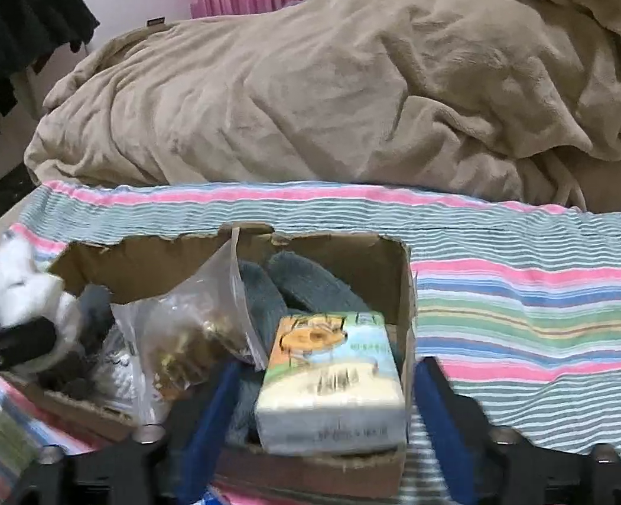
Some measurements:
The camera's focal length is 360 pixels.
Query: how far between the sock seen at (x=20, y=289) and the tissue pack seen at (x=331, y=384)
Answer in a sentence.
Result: Taking depth into account, the sock seen at (x=20, y=289) and the tissue pack seen at (x=331, y=384) are 16.4 cm apart.
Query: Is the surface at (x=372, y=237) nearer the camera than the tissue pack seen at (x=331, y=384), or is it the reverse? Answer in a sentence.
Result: Weighing the surface at (x=372, y=237) against the tissue pack seen at (x=331, y=384) for camera distance, the nearer is the tissue pack seen at (x=331, y=384).
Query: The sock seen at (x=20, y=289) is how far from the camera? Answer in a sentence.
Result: The sock seen at (x=20, y=289) has a depth from the camera of 14.5 cm.
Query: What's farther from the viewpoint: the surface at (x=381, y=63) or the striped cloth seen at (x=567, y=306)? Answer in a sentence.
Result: Of the surface at (x=381, y=63) and the striped cloth seen at (x=567, y=306), the more remote from the camera is the surface at (x=381, y=63).
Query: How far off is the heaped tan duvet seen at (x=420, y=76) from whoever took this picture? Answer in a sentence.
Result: The z-distance from the camera to the heaped tan duvet seen at (x=420, y=76) is 30.0 cm.
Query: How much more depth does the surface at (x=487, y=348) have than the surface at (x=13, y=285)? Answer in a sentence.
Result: The range offset of the surface at (x=487, y=348) beyond the surface at (x=13, y=285) is 6.0 cm.
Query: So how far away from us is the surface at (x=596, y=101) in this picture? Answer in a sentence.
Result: Measured from the camera, the surface at (x=596, y=101) is 23.6 cm away.
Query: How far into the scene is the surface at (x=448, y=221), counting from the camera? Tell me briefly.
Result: The surface at (x=448, y=221) sits 28.6 cm from the camera.
